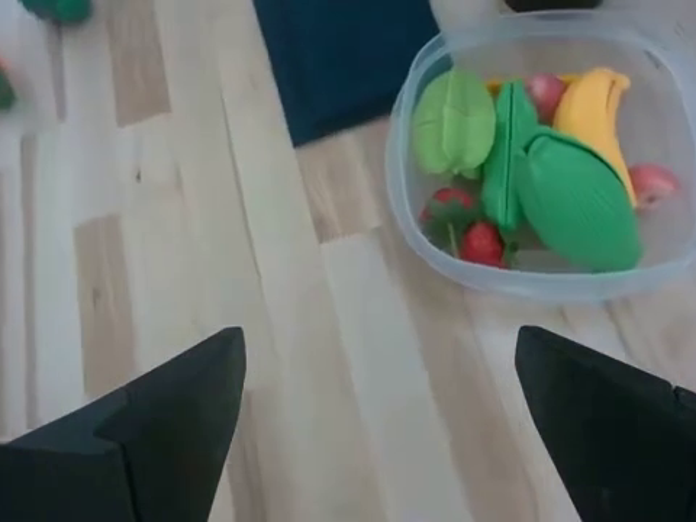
(1) Find the gripper displacement, left-right and up-down in the camera view, that aligns it with the yellow toy banana near (593, 108).
Solution: right: 13.9 centimetres, then up: 4.5 centimetres
(2) Along the approach direction, how far is the yellow toy banana near (593, 108) past the fingertips?
Solution: 19.4 centimetres
